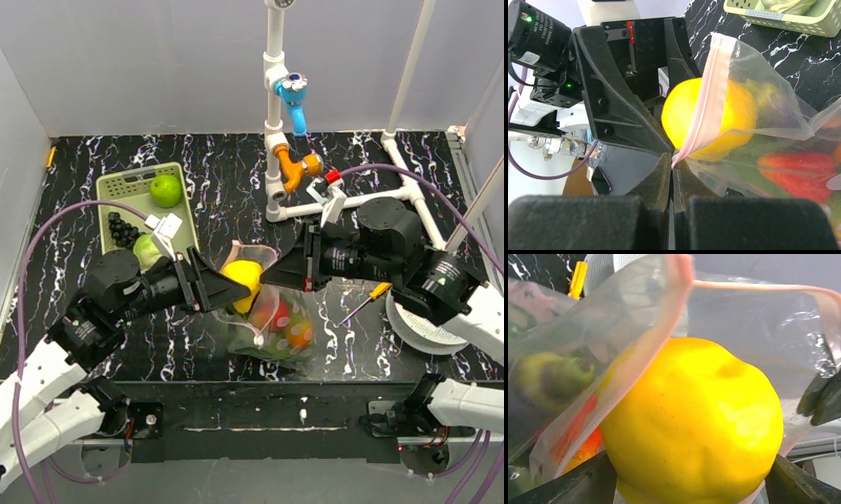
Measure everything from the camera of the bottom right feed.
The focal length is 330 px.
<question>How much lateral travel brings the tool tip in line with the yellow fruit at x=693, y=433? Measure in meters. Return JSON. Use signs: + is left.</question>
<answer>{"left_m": -0.002}</answer>
